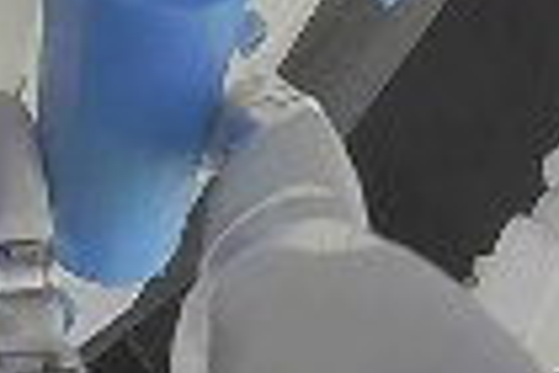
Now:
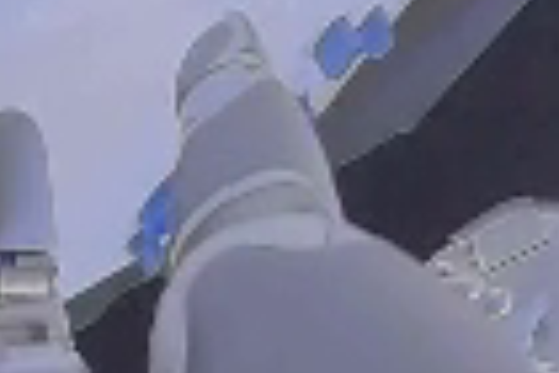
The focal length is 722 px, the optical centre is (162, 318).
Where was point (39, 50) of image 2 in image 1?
out of view
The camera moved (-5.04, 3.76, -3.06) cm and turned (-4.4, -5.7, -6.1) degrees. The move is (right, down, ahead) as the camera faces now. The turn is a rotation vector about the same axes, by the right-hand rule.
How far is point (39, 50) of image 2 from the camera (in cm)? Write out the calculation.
Same point in image 1: out of view, so can't triangulate
Depth ≈ 21.4 cm
